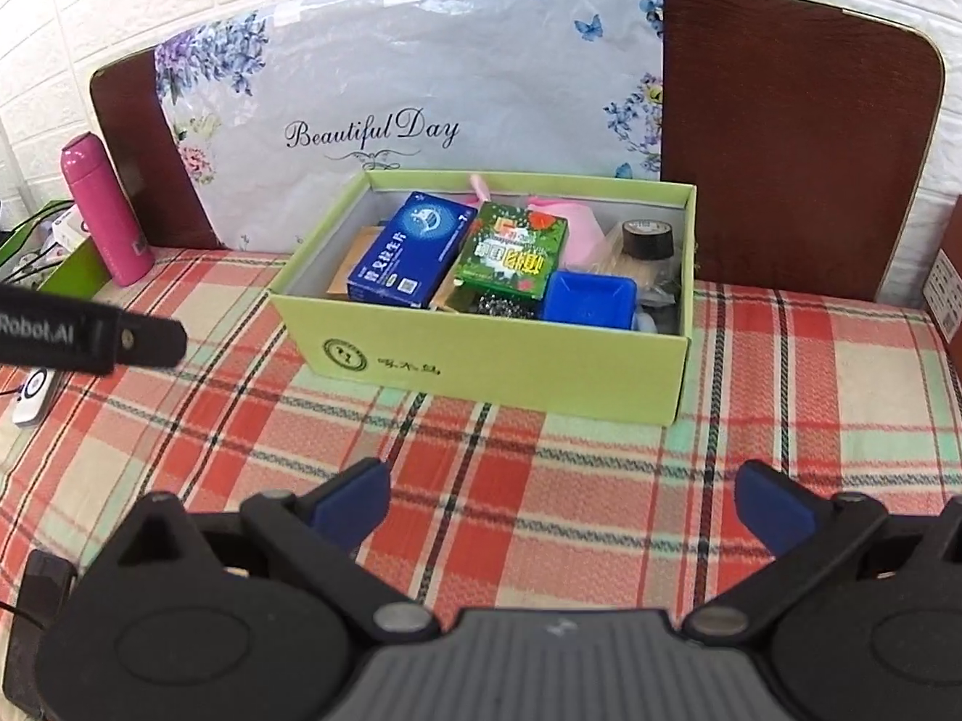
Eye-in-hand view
Looking at the green packet seen at (512, 249), how wide is it?
about 0.062 m
Work out whether the green packet seen at (512, 249) or the pink bottle is the more distant one.
the pink bottle
Along the viewing direction, how far away is the blue packet seen at (411, 255)?
about 0.360 m
